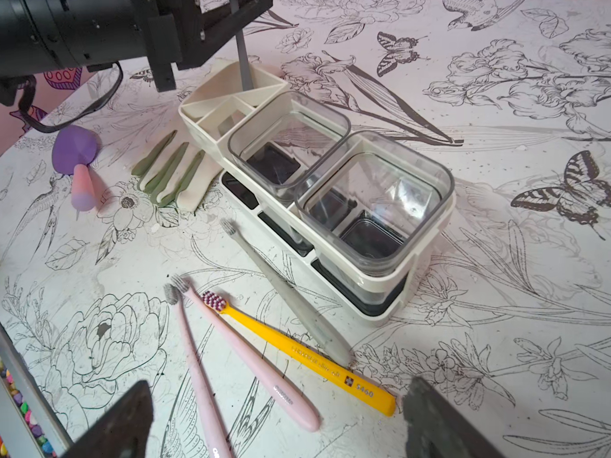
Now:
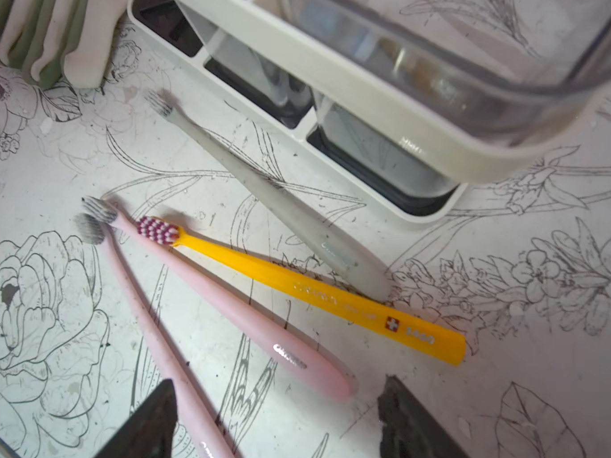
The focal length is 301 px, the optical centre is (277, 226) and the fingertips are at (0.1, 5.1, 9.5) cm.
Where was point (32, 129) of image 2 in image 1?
[145, 228]
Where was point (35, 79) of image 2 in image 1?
[157, 201]
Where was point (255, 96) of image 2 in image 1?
[284, 235]
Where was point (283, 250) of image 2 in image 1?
[288, 326]
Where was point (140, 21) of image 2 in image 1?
[225, 186]
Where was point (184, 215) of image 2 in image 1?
[229, 295]
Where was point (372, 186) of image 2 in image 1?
[345, 295]
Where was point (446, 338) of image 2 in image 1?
[380, 395]
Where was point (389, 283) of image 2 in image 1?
[351, 357]
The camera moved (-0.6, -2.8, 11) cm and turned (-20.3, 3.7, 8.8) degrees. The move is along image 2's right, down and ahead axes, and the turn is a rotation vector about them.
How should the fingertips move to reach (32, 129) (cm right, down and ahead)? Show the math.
Same point in image 1: (145, 228)
Lens distortion: small
With the camera's turn undone = (145, 228) rotated by (20.3, -3.7, -8.8) degrees = (107, 140)
Disparity in x = 107 − 32 = 75 px
Pixels from centre = 107 − 277 = -170 px
Depth = (focal length × move right − pixels from centre × move ahead) / disparity = (301 × (-0.6) − (-170) × 11) / 75 = (-180.6 − (-1870)) / 75 = 1689.4 / 75 = 22.5 cm
Right of the camera ≈ -18.4 cm
Down from the camera ≈ -6.8 cm
From the fingertips = (right, down, depth) − fingertips = (-18.4, -6.8, 22.5) − (0.1, 5.1, 9.5) = (-18.5, -11.9, 13.0) cm
Between the fingers? no
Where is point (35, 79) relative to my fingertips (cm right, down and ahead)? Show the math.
Same point in image 1: (157, 201)
Lens distortion: small
With the camera's turn undone = (157, 201) rotated by (20.3, -3.7, -8.8) degrees = (110, 107)
Disparity in x = 110 − 35 = 75 px
Pixels from centre = 110 − 277 = -167 px
Depth = (focal length × move right − pixels from centre × move ahead) / disparity = (301 × (-0.6) − (-167) × 11) / 75 = (-180.6 − (-1837)) / 75 = 1656.4 / 75 = 22.1 cm
Right of the camera ≈ -17.9 cm
Down from the camera ≈ -10.1 cm
From the fingertips = (right, down, depth) − fingertips = (-17.9, -10.1, 22.1) − (0.1, 5.1, 9.5) = (-18.0, -15.2, 12.6) cm
Between the fingers? no
